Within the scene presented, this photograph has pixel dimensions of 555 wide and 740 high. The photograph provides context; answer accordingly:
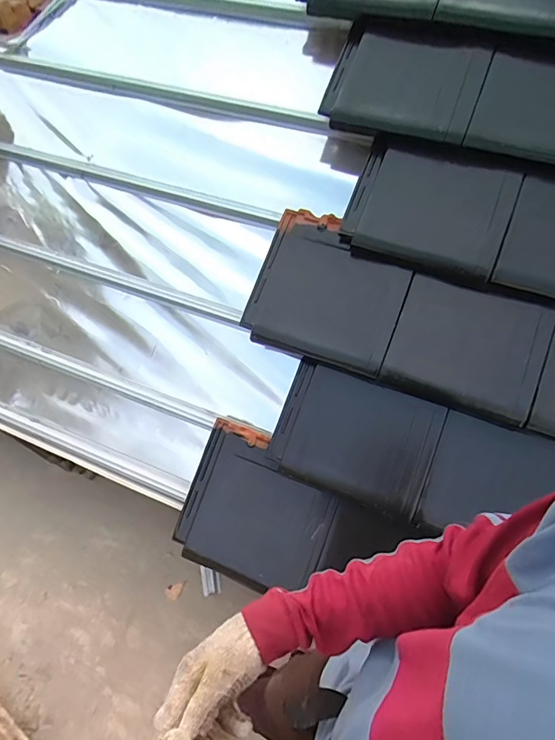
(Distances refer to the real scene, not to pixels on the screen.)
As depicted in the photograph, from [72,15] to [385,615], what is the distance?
1849 millimetres

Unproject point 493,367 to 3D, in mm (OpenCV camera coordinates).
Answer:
(492, -6, 976)

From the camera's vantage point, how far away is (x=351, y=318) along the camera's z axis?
3.501 feet

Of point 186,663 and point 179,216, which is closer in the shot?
point 186,663

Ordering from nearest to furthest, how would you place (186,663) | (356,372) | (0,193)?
(186,663), (356,372), (0,193)

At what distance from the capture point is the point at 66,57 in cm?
146.0

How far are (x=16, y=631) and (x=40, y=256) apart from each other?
3.663 feet

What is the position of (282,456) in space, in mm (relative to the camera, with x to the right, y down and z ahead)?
(13, 210, 1039)

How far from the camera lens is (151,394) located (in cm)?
116.8

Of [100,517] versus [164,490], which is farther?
[100,517]

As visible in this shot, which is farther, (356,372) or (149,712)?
(149,712)

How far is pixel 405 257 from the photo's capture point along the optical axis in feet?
3.371

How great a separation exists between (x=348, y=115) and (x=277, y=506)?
3.378 ft

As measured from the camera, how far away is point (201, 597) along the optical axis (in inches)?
51.22

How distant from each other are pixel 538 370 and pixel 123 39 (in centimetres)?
162.7

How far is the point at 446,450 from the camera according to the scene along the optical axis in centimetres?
116.2

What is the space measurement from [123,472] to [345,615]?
887 millimetres

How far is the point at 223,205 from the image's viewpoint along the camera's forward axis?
1199 millimetres

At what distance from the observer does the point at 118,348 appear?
1328 millimetres

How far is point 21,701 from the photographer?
1.131 metres

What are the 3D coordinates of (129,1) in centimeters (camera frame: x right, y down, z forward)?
(-46.4, -115.0, 133.5)

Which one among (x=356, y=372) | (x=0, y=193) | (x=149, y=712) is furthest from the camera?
(x=0, y=193)

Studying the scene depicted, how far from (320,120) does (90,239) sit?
2.451ft
